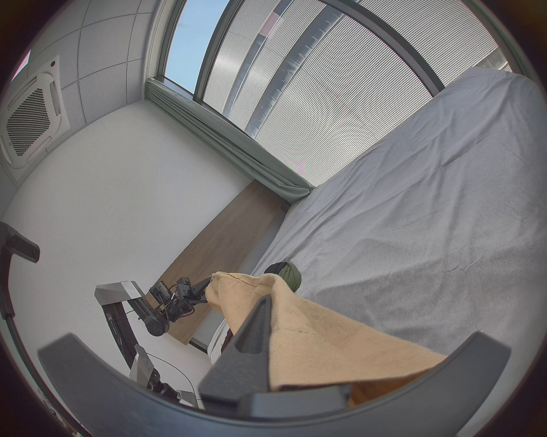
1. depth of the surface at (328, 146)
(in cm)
About 109.0 centimeters
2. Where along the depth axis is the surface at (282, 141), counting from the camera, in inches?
About 48.4 inches
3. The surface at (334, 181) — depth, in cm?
About 100.4 centimeters
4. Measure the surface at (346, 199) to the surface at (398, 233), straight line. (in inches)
About 15.1 inches
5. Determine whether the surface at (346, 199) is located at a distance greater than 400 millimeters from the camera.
Yes
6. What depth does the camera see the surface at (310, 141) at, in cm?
About 113.1 centimeters
